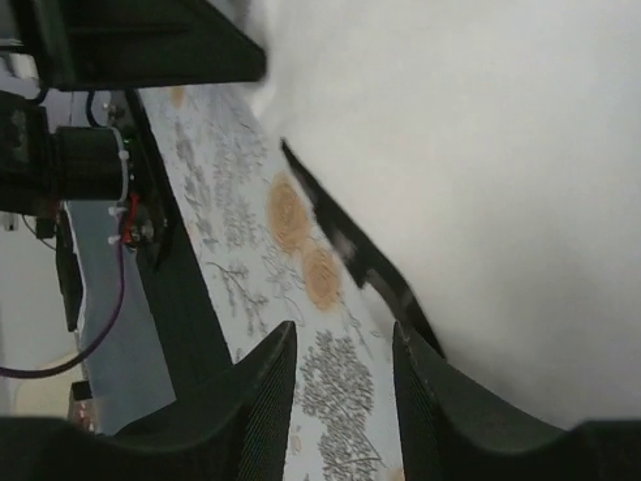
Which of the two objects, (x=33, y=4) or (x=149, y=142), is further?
(x=149, y=142)

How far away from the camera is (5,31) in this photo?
211mm

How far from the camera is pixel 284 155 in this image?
0.25 meters

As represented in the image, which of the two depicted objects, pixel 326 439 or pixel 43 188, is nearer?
pixel 326 439

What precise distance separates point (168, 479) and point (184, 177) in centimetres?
34.0

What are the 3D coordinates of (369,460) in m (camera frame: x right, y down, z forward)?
(0.020, 0.091, 0.207)

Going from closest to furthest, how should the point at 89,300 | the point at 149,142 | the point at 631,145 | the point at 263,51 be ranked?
1. the point at 631,145
2. the point at 263,51
3. the point at 149,142
4. the point at 89,300

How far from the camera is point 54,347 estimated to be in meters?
2.21

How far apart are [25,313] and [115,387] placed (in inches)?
75.26

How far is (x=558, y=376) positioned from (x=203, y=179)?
264mm

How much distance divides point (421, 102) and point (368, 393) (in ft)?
0.37

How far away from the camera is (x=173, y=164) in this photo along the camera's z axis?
1.270 feet

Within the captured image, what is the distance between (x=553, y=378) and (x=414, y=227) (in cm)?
6.5

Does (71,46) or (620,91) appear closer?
(620,91)

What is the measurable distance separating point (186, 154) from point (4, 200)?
0.15m

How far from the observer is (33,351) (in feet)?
7.13

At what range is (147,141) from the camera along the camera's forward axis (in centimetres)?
43.7

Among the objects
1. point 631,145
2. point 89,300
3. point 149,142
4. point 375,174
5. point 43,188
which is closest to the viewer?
point 631,145

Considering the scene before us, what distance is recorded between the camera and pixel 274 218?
263 mm

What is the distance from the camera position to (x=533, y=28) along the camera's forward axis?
13.6 centimetres

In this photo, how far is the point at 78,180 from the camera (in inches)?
16.56

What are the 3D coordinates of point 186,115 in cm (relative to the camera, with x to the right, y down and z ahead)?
(-9.1, -8.5, 35.8)

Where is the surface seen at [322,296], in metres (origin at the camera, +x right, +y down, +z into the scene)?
(0.001, 0.025, 0.230)
